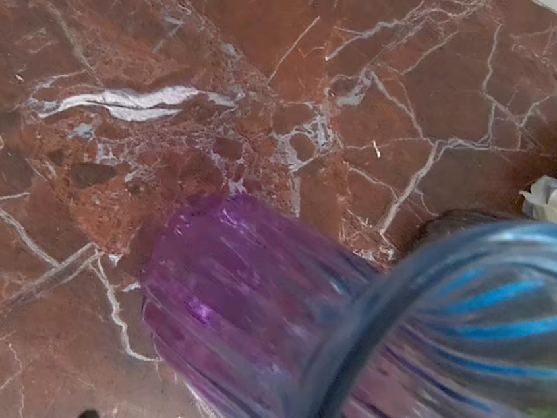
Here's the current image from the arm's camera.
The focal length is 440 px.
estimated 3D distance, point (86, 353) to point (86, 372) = 0.01 meters.
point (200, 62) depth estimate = 0.29 meters.
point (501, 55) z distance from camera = 0.38 meters.
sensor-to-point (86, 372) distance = 0.26 meters.
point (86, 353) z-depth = 0.26 meters.
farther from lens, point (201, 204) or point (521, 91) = Point (521, 91).
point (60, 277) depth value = 0.26 meters.
